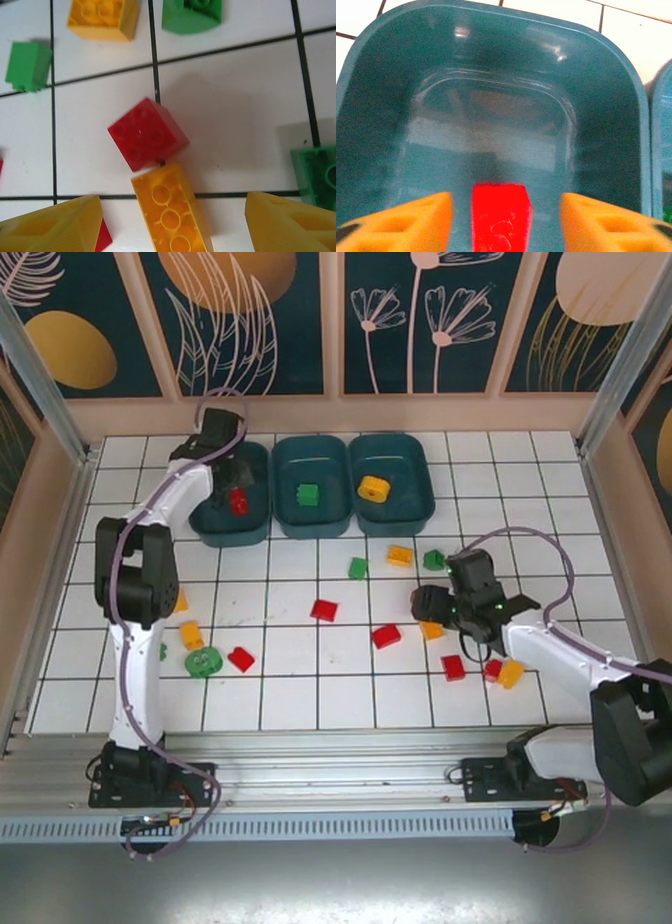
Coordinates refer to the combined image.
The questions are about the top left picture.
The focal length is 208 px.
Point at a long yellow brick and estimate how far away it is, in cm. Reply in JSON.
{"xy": [171, 209], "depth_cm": 12.5}
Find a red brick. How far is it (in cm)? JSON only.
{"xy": [147, 134], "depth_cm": 11.8}
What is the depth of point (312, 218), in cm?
6.9
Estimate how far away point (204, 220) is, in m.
0.140
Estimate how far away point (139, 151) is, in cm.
12.0
